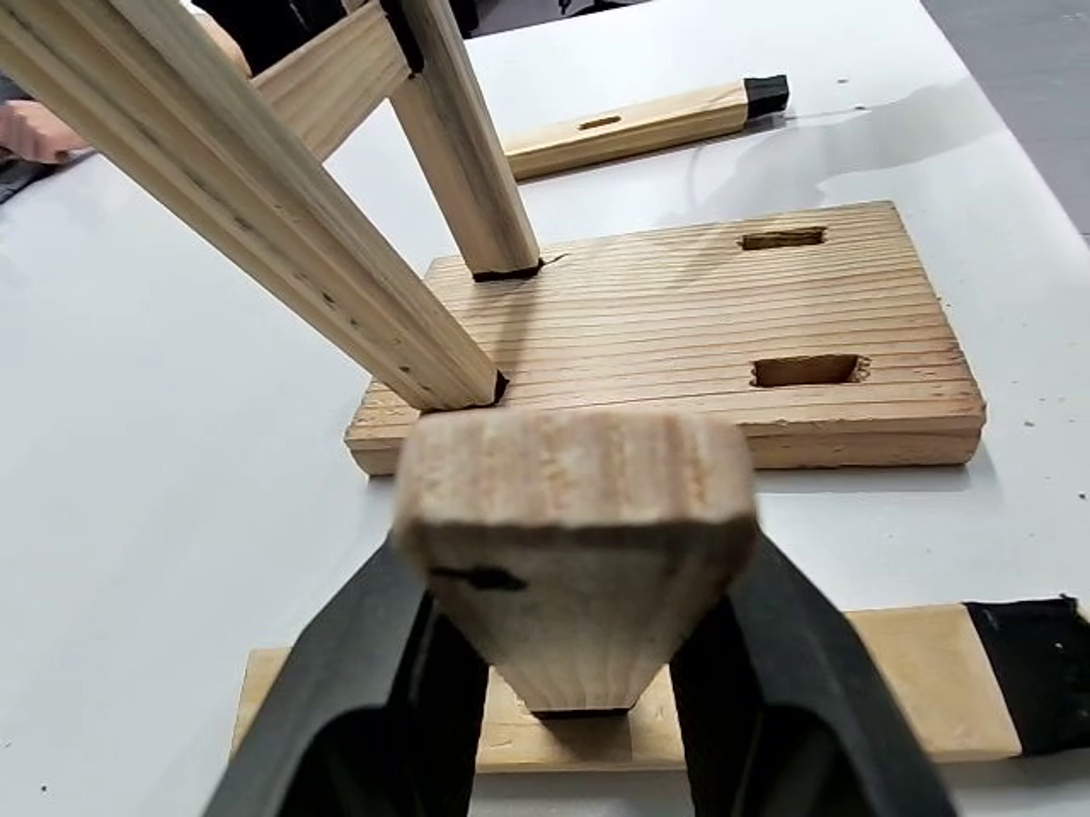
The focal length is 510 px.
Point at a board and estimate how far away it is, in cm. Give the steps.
Position in the image: (792, 324)
Edges: (510, 385), (951, 328)
Span in pixels = √((951 - 510)² + (385 - 328)²) = 445 px
Real span ≈ 16.3 cm
Distance from the camera = focal length × real span / span in pixels = 510 × 16.3 / 445 = 18.7 cm
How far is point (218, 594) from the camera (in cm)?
20.6
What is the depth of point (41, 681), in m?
0.20
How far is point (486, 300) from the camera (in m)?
0.25
